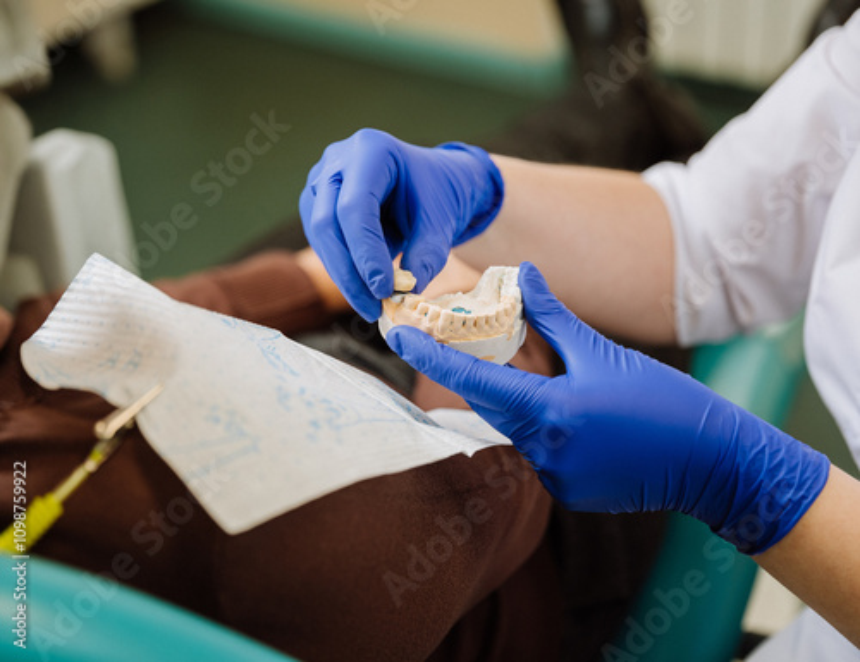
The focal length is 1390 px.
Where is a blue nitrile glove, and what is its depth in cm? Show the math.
Position in the image: (632, 429)
Edge pixels: (394, 329), (807, 508)
Size in the image = √((807 − 394)² + (508 − 329)²) = 450 px
Physical size ≈ 20.2 cm
Distance = focal length × physical size ÷ size in the image = 1390 × 20.2 ÷ 450 = 62.4 cm
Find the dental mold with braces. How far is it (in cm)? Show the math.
Position in the image: (463, 313)
Edge pixels: (382, 306), (522, 320)
Size in the image = √((522 − 382)² + (320 − 306)²) = 141 px
Physical size ≈ 6.5 cm
Distance = focal length × physical size ÷ size in the image = 1390 × 6.5 ÷ 141 = 64.1 cm
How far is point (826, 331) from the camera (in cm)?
74.7
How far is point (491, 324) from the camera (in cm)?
64.0
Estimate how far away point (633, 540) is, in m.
0.819
